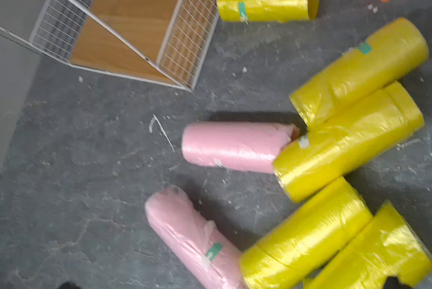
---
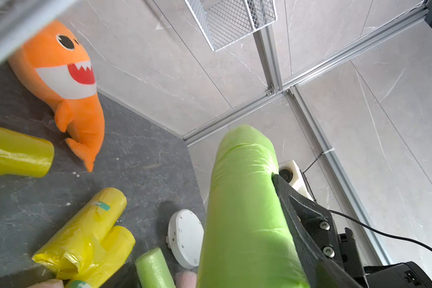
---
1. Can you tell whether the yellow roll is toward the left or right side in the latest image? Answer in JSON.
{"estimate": "left"}
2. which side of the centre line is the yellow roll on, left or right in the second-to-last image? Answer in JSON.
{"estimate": "right"}
